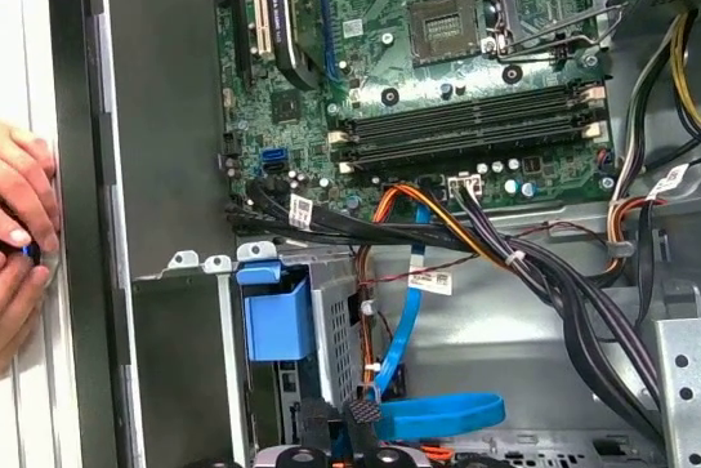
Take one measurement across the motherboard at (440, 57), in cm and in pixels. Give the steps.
Physical size ≈ 24.7 cm
Opposite edges: (221, 67), (601, 50)
Size in pixels = √((601 − 221)² + (67 − 50)²) = 380 px
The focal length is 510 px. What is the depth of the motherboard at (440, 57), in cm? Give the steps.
Depth = focal length × physical size ÷ size in pixels = 510 × 24.7 ÷ 380 = 33.1 cm
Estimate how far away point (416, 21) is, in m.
0.329
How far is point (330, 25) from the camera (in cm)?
34.9
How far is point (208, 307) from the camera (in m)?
0.327
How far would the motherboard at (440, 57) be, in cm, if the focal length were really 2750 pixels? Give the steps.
Depth = focal length × physical size ÷ size in pixels = 2750 × 24.7 ÷ 380 = 178.8 cm
